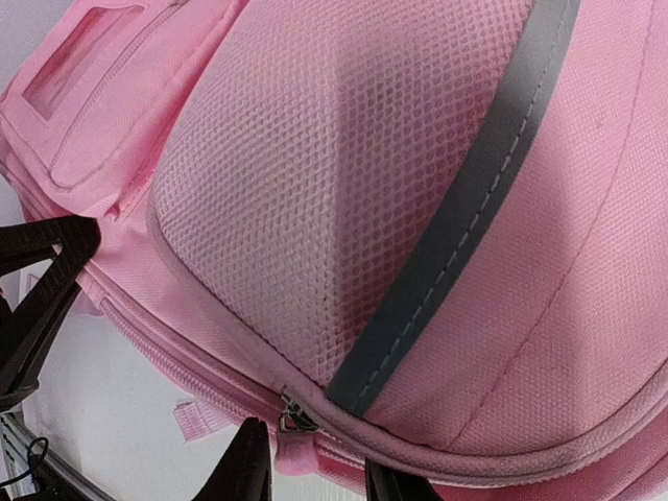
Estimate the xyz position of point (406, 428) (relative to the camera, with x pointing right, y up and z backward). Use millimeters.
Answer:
(17, -39, -71)

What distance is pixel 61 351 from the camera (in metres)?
0.302

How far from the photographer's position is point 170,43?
0.372 feet

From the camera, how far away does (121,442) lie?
24.9cm

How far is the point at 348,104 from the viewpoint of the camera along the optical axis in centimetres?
7.1

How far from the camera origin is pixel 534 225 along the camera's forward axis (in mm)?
66

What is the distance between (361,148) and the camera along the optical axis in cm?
7.1

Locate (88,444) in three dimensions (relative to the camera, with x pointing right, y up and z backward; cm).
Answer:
(-23.9, -19.4, -27.1)

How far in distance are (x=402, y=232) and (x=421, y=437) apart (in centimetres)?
4.5

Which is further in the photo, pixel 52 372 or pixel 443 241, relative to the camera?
pixel 52 372

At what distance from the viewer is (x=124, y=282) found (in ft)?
0.386

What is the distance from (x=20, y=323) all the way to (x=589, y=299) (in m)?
0.171

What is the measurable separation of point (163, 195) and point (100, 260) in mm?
68

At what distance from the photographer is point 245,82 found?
0.075m

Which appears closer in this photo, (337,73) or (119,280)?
(337,73)

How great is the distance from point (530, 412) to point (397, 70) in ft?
0.256

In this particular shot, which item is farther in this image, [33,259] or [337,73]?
[33,259]
